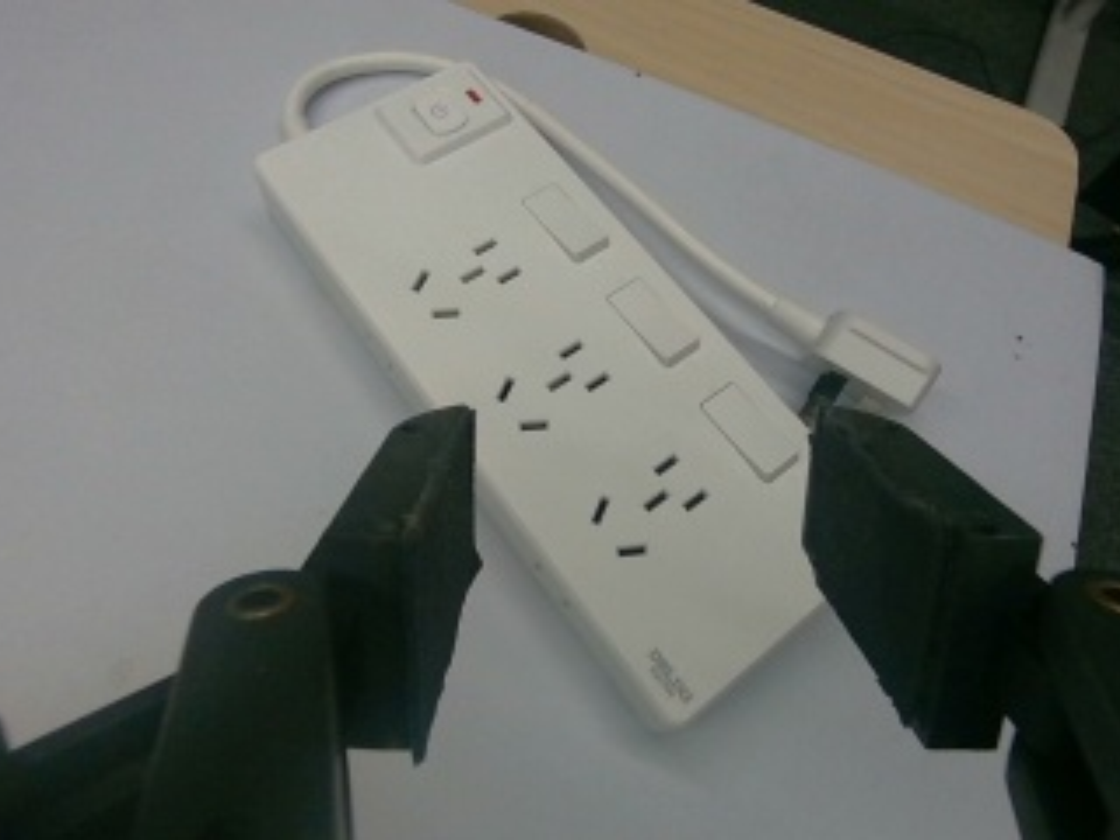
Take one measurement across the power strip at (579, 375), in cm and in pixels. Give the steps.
Real span ≈ 21.1 cm
Opposite edges: (377, 99), (776, 644)
Apparent span = √((776 - 377)² + (644 - 99)²) = 675 px
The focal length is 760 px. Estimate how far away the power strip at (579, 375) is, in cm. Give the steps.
Depth = focal length × real span / apparent span = 760 × 21.1 / 675 = 23.8 cm
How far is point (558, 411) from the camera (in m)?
0.217
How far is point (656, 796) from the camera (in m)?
0.202
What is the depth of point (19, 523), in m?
0.212
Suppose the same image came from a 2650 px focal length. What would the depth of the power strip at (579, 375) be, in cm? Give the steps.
Depth = focal length × real span / apparent span = 2650 × 21.1 / 675 = 82.8 cm
